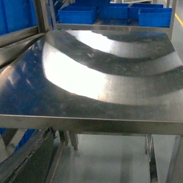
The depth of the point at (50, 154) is 4.0 in.
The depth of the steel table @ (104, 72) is 24.2 in.
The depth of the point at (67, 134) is 53.7 in.
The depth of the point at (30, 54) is 29.8 in.
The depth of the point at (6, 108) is 18.9 in.
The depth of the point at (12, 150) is 24.8 in.
